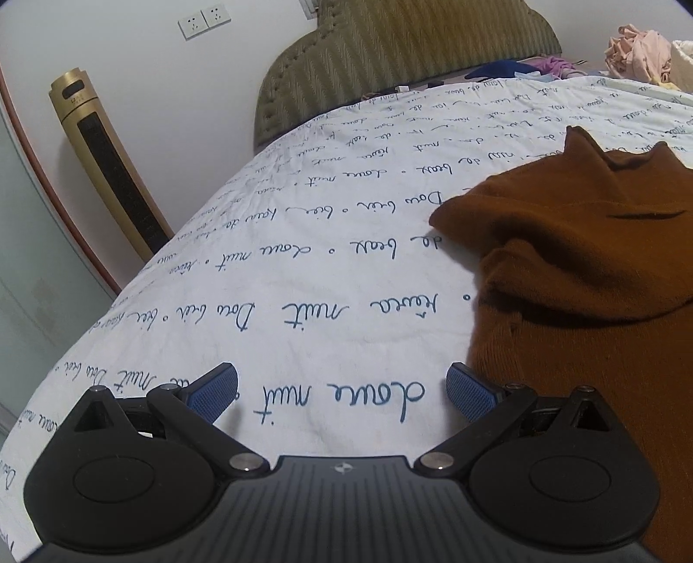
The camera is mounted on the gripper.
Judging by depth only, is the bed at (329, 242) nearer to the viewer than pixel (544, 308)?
no
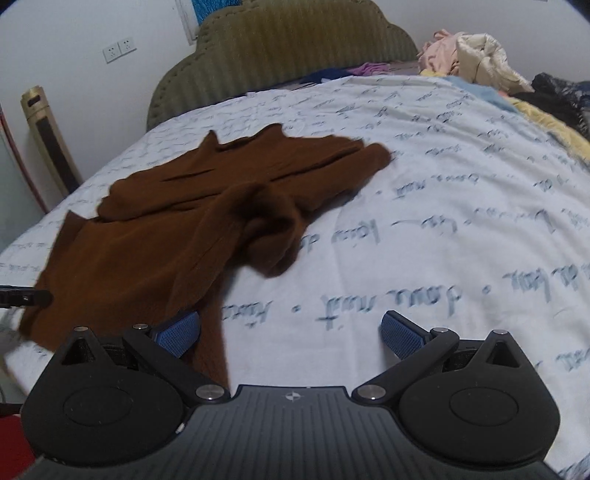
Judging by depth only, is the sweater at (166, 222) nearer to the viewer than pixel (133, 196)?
yes
